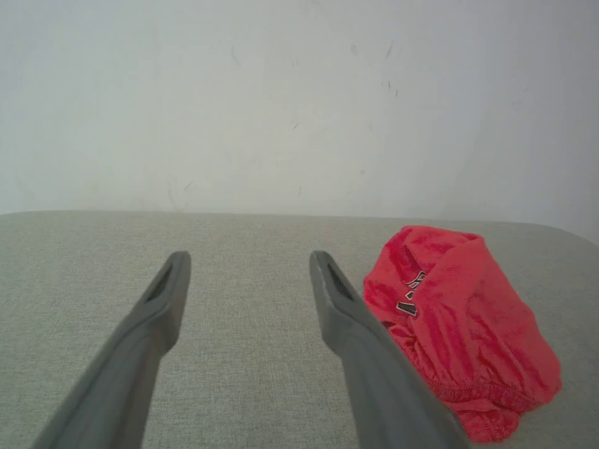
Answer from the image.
camera-to-red shorts seen at column 456, row 331 distance: 228 mm
the surface at column 482, row 348 camera range: 231 mm
camera depth of the surface at column 594, row 395: 276 mm
distance camera to the surface at column 186, row 154: 564 mm
point-to-point distance the surface at column 266, row 159–the red shorts seen at column 456, row 331: 460 mm
est. distance the surface at column 115, row 43 to the surface at column 482, row 348: 604 mm
the surface at column 115, row 43 distance from viewpoint: 450 mm
